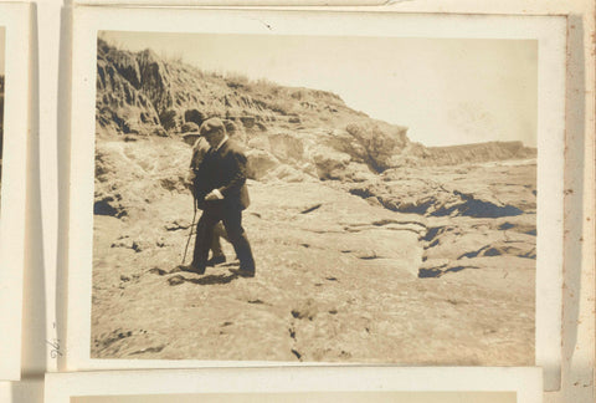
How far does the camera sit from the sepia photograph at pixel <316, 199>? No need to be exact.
7 inches.
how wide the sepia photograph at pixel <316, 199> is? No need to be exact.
4 inches.
